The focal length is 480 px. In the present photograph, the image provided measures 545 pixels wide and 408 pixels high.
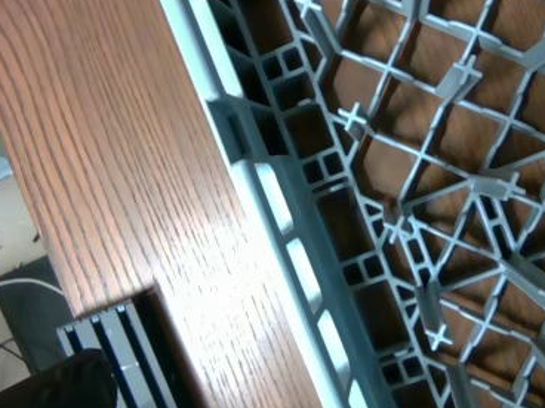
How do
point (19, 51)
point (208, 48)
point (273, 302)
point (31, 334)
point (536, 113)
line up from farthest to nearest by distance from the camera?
point (31, 334) > point (19, 51) > point (273, 302) > point (536, 113) > point (208, 48)

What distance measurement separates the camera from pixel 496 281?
0.909 ft

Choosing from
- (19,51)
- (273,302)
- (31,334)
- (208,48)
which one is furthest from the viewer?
(31,334)

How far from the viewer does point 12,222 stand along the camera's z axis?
1390 mm

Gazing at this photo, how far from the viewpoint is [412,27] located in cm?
28.1

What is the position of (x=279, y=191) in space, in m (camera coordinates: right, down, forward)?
(0.004, -0.006, 0.247)

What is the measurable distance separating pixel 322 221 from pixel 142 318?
0.463 feet

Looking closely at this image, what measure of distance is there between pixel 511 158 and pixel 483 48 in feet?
0.224

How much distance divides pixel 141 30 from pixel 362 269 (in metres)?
0.216

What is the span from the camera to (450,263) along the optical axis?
0.285m

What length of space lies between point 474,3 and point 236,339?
0.264 m

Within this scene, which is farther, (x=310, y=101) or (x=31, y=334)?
(x=31, y=334)

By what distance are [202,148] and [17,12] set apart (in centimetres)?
16.2

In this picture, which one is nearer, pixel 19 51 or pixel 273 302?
pixel 273 302

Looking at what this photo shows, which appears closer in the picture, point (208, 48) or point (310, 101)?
point (208, 48)

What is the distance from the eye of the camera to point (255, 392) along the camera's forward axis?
336 millimetres

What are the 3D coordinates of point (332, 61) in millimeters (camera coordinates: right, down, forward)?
(37, -87, 293)

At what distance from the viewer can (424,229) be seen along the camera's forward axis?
0.285 metres

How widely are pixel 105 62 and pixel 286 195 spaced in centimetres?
17.5

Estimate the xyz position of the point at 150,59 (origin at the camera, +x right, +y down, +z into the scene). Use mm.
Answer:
(-80, -96, 336)

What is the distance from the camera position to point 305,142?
29.9 cm

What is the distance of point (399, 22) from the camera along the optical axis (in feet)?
0.932

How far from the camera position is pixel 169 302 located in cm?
34.5
